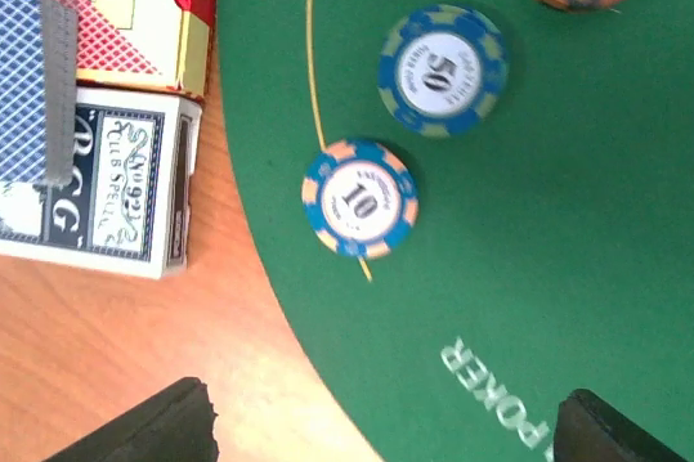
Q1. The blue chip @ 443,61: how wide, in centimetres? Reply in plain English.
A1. From the image, the width of the blue chip @ 443,61 is estimated at 4cm.

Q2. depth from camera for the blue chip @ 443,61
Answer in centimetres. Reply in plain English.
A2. From where the picture was taken, the blue chip @ 443,61 is about 16cm away.

